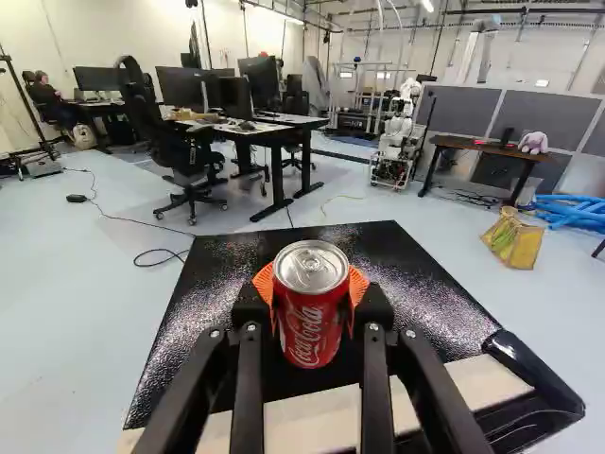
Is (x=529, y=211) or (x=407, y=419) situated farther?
(x=529, y=211)

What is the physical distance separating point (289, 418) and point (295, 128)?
210.3 centimetres

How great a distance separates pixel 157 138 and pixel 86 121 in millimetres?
4001

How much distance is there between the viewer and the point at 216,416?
224mm

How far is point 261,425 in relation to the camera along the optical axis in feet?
0.275

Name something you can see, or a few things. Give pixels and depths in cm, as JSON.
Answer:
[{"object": "red drink can", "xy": [310, 305], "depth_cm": 15.3}]

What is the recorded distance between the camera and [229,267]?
420 millimetres

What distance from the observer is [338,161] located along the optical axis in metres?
4.036

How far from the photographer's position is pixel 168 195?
2485mm

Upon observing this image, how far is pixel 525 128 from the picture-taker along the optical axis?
8.188 ft

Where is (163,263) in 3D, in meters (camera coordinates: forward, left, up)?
(1.557, 1.028, -0.184)

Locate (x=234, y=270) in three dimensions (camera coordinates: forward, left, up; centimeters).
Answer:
(41.2, 14.0, -6.2)

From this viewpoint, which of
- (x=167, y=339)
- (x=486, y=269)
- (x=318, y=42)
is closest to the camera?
(x=167, y=339)

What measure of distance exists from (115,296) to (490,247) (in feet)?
9.084

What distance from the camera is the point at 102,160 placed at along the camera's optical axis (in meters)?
3.457

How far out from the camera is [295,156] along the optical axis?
3.702 metres

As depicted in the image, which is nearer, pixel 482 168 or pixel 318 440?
pixel 318 440

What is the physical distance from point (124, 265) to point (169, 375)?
5.509 ft
